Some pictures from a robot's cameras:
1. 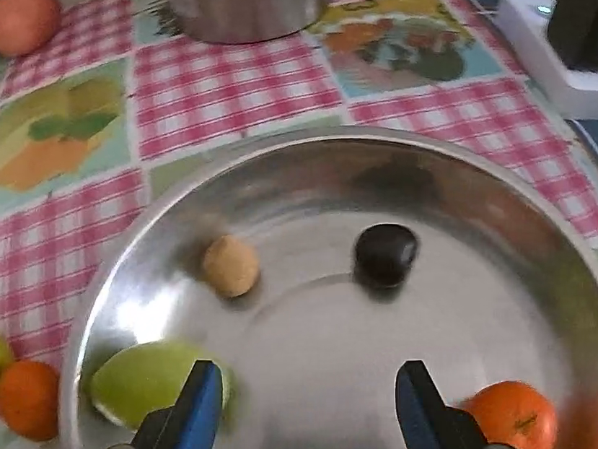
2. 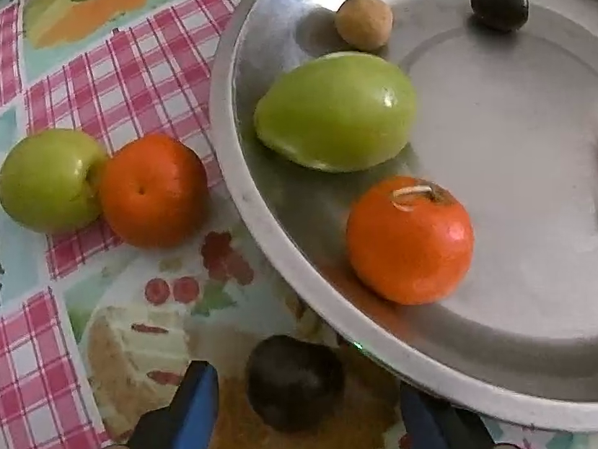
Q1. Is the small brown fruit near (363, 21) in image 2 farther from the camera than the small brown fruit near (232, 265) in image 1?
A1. No

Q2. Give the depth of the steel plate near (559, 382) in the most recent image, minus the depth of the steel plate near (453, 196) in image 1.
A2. -9.7 cm

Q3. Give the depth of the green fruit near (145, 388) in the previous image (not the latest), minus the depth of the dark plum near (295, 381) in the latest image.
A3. 3.4 cm

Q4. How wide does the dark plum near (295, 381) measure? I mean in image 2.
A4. Approximately 2.8 cm

